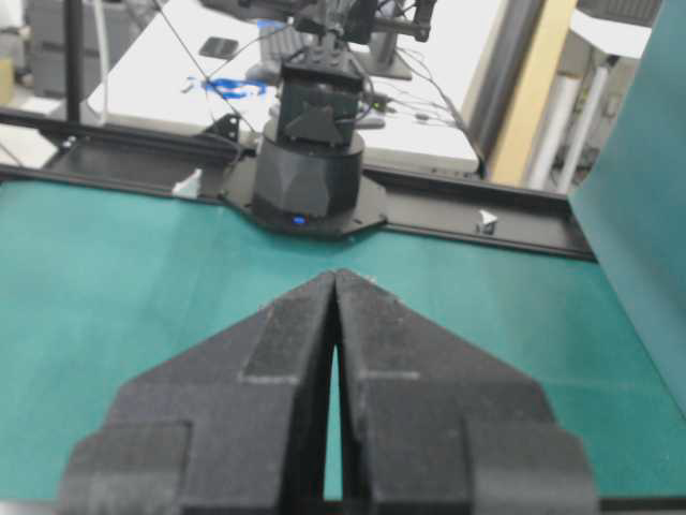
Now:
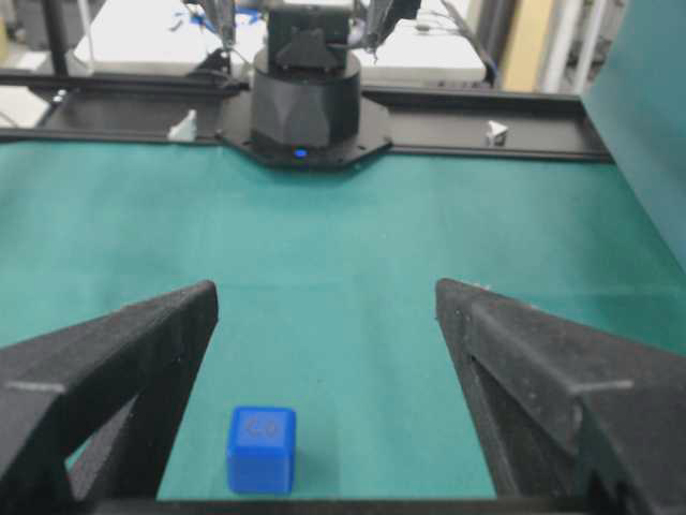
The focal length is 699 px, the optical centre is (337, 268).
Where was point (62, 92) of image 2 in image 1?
[73, 139]
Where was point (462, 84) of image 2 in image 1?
[454, 172]
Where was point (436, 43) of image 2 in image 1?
[434, 132]
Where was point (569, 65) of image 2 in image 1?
[555, 167]
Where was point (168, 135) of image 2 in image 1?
[173, 190]
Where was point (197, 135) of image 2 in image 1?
[201, 193]
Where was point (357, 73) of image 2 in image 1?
[360, 151]
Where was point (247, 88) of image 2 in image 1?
[252, 154]
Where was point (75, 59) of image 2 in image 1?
[89, 109]
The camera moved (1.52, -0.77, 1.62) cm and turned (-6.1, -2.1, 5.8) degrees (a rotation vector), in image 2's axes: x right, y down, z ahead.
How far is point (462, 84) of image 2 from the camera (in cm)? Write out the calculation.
Match in image 1: (454, 172)
Lens distortion: small
Corrected for the turn = (454, 172) rotated by (6.1, 2.1, -5.8) degrees = (469, 81)
Shift in x = 469 − 462 = 7 px, too small to triangulate
Estimated depth ≈ 103.6 cm
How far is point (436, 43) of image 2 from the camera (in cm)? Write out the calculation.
Match in image 1: (434, 132)
Lens distortion: small
Corrected for the turn = (434, 132) rotated by (6.1, 2.1, -5.8) degrees = (445, 41)
Shift in x = 445 − 436 = 9 px, too small to triangulate
Estimated depth ≈ 109.4 cm
